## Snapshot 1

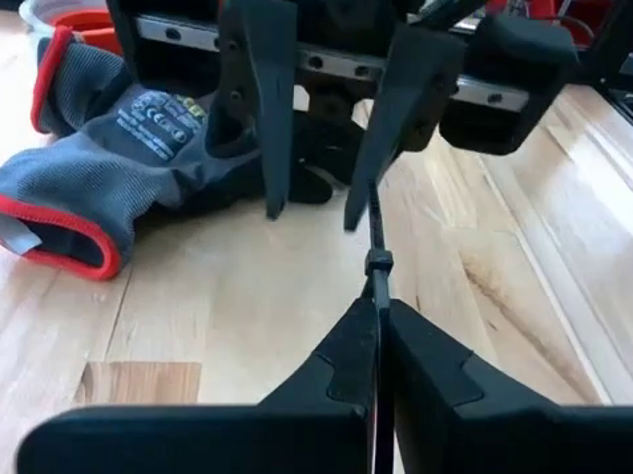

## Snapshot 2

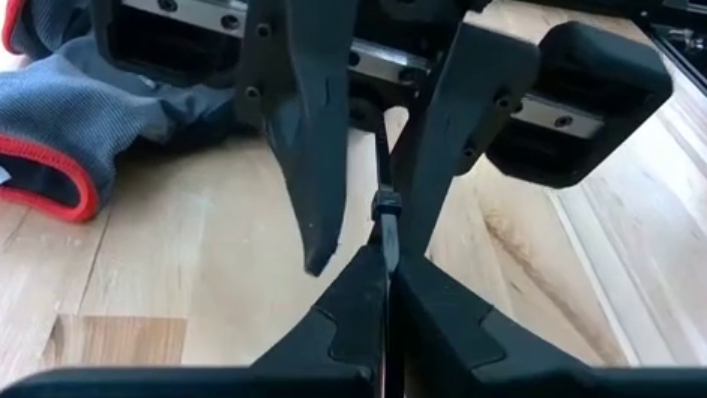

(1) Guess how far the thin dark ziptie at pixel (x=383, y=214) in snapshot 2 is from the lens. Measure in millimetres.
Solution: Roughly 128 mm from the viewpoint.
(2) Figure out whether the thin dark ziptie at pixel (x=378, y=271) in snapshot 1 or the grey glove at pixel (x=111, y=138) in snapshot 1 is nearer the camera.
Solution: The thin dark ziptie is closer to the camera.
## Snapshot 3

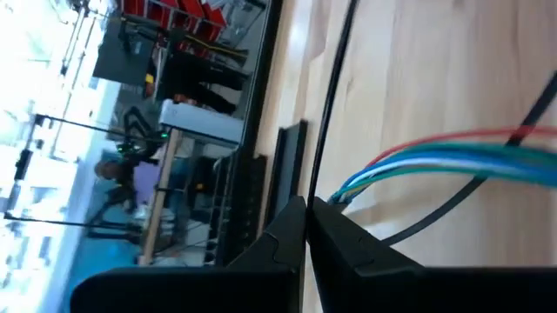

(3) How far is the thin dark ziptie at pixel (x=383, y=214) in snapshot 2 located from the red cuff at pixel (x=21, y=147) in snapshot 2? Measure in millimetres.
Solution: Looks like 146 mm.
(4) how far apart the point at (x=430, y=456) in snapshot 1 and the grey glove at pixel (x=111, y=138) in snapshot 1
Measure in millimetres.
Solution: Straight line: 237 mm.
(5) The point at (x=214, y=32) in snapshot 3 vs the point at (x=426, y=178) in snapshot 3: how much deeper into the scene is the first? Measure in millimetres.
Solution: Depth difference is 3009 mm.
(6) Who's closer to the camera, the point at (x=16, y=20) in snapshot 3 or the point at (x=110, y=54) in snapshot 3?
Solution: The point at (x=110, y=54) in snapshot 3 is closer.
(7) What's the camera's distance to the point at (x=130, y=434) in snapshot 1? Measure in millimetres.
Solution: It's roughly 35 mm from the lens.
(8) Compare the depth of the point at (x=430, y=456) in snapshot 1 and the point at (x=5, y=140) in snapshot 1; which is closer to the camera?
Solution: The point at (x=430, y=456) in snapshot 1 is closest.
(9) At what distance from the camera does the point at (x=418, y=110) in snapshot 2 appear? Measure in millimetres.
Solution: 155 mm.
